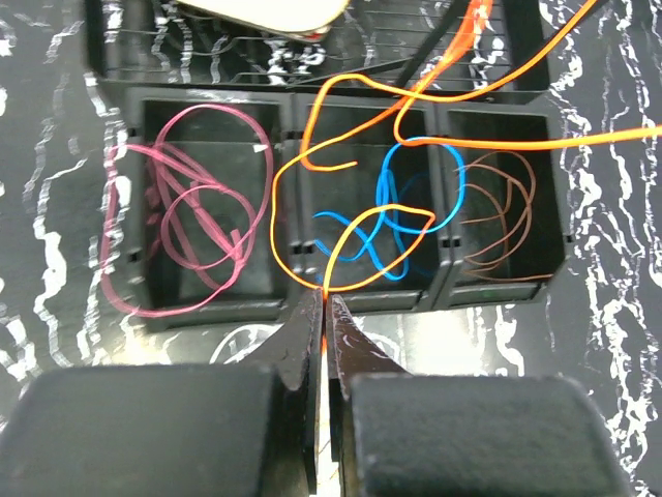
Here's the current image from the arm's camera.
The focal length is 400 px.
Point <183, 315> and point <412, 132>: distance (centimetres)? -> 24.3 centimetres.
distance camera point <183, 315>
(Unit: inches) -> 12.1 inches.
